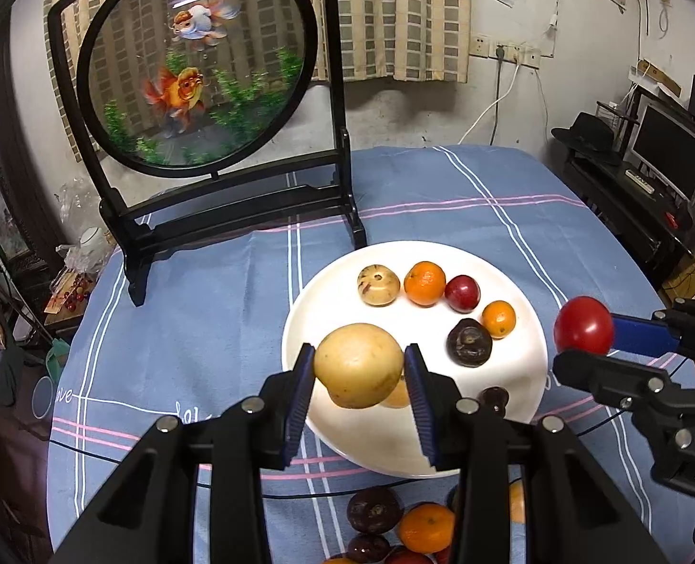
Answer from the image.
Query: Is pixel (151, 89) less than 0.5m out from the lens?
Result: yes
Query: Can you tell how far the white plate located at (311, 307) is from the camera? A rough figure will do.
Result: roughly 0.30m
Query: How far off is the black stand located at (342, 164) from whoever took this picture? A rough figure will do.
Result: roughly 0.36m
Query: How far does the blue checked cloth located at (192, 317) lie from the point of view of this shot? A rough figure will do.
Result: roughly 0.32m
